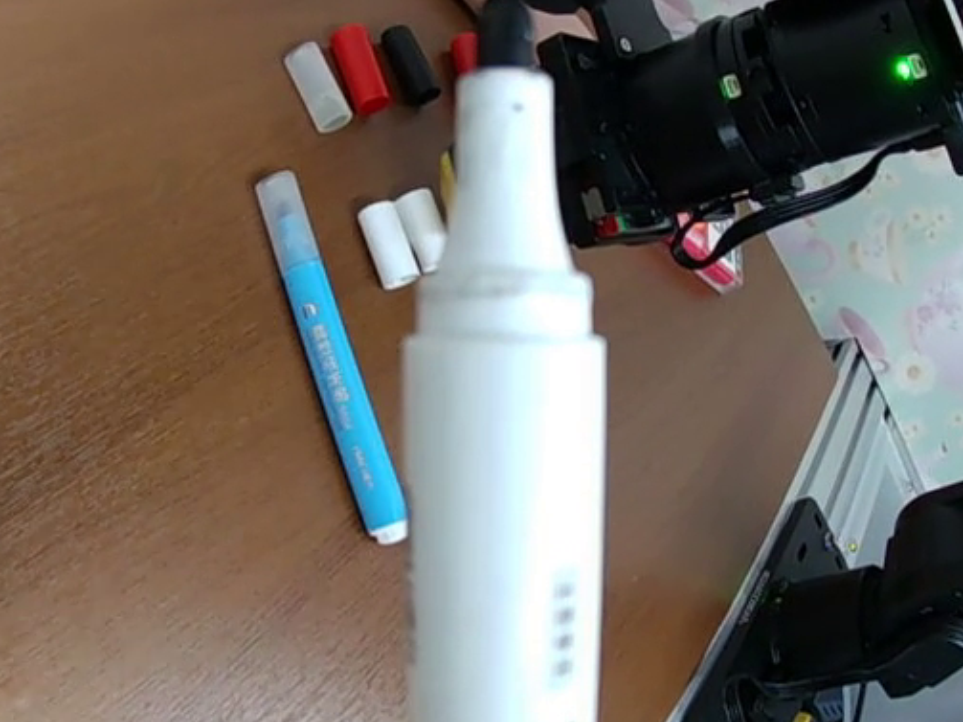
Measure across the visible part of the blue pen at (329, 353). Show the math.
Physical size: about 13.4 cm
Edge pixels: (269, 177), (395, 543)
Size in pixels = sqrt((395 - 269)^2 + (543 - 177)^2) = 387 px
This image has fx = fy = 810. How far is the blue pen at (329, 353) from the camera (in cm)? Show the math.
Distance from the camera = focal length * physical size / size in pixels = 810 * 13.4 / 387 = 28.0 cm
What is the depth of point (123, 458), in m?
0.216
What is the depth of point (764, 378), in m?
0.491
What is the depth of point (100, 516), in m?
0.205
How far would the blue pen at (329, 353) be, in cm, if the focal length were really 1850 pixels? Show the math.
Distance from the camera = focal length * physical size / size in pixels = 1850 * 13.4 / 387 = 64.1 cm
